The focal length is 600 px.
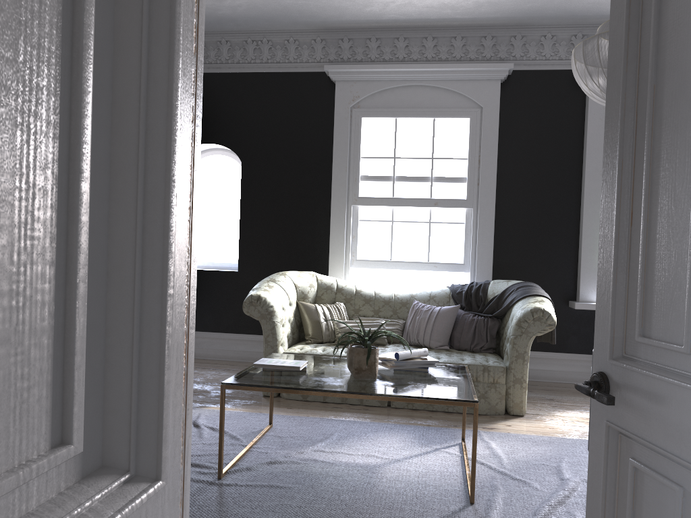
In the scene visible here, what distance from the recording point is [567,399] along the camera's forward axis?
19.1 feet

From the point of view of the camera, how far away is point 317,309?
5989mm

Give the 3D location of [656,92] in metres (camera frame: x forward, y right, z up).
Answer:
(1.47, 0.76, 0.44)

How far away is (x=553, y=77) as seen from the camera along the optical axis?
21.7 ft

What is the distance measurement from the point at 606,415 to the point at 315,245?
5.60 metres

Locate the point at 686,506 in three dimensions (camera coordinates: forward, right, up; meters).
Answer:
(1.31, 0.75, -0.52)

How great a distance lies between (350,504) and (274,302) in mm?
2650

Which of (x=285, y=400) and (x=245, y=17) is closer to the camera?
(x=285, y=400)

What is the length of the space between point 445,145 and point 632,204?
17.5 feet

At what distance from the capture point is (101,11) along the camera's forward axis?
61 cm

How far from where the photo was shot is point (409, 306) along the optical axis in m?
6.23

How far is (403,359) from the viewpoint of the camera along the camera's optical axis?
3.96 metres

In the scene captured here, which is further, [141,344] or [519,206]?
[519,206]

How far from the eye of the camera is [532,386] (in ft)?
21.0

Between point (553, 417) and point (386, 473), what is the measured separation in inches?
84.0

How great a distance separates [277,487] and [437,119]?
4694mm

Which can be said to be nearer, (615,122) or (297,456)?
(615,122)

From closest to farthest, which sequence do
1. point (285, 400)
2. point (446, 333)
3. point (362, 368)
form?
point (362, 368) < point (285, 400) < point (446, 333)

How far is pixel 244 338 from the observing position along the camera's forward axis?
23.6ft

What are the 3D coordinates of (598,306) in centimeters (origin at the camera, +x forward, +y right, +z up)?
(166, 70, -10)

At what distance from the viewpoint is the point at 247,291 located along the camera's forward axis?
720cm

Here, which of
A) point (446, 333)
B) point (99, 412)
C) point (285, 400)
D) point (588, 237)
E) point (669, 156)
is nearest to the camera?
point (99, 412)

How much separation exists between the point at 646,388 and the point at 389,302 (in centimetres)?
485
